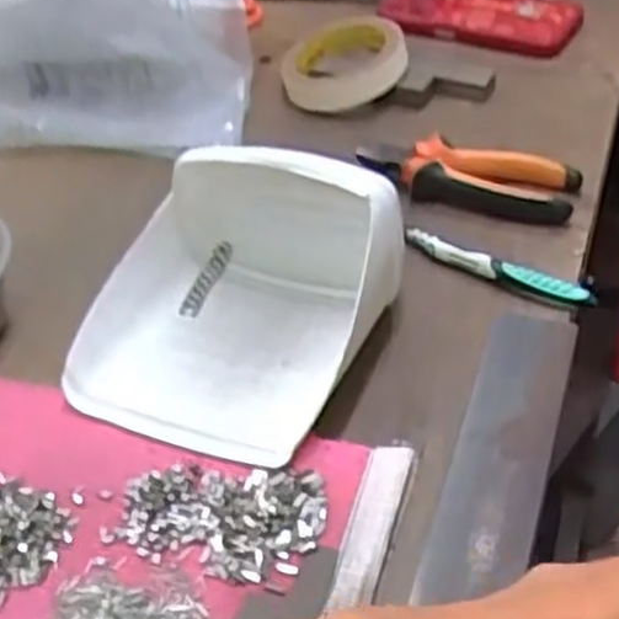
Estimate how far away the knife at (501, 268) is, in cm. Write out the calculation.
Edges: (405, 240), (596, 304)
True span across the view ≈ 12.4 cm
Span in the image = √((596 − 405)² + (304 − 240)²) = 201 px
Focal length ≈ 930 px
Depth = focal length × true span / span in the image = 930 × 12.4 / 201 = 57.4 cm
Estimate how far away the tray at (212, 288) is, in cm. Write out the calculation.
Edges: (329, 157), (159, 442)
True span across the view ≈ 18.6 cm
Span in the image = √((329 − 159)² + (442 − 157)²) = 332 px
Depth = focal length × true span / span in the image = 930 × 18.6 / 332 = 52.1 cm
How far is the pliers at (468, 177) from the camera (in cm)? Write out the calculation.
Edges: (354, 152), (573, 195)
True span across the view ≈ 15.0 cm
Span in the image = √((573 − 354)² + (195 − 152)²) = 223 px
Depth = focal length × true span / span in the image = 930 × 15.0 / 223 = 62.6 cm
